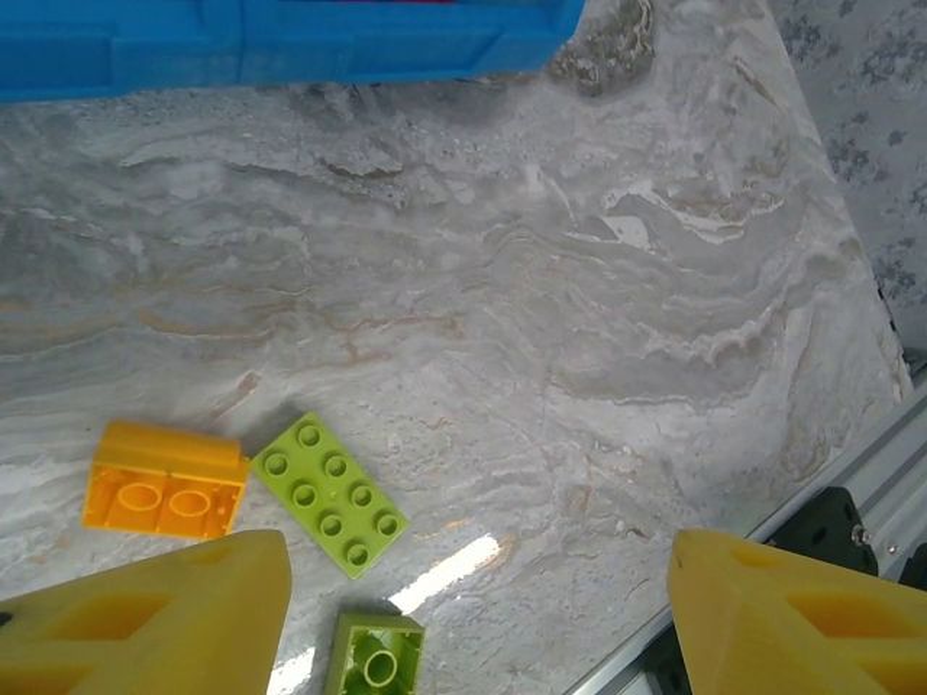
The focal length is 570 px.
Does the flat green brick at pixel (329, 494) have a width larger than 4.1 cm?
No
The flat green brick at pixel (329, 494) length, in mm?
It comes to about 63 mm.
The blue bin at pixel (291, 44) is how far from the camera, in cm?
Depth: 21.0 cm.
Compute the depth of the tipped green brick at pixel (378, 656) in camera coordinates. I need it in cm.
It's 22.8 cm away.
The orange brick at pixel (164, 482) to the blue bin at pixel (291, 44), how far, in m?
The distance is about 0.165 m.
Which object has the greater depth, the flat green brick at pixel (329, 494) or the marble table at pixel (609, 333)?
the marble table
